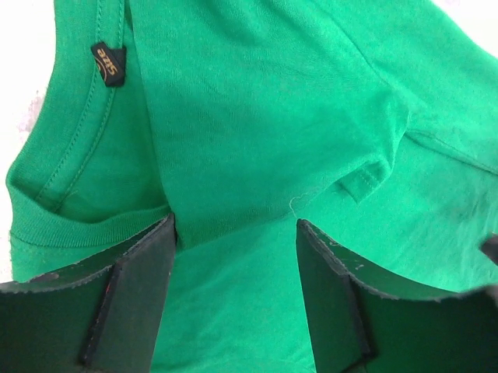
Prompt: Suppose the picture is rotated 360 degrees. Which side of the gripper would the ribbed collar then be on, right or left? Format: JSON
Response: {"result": "left"}

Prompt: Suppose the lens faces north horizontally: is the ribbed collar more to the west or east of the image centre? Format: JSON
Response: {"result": "west"}

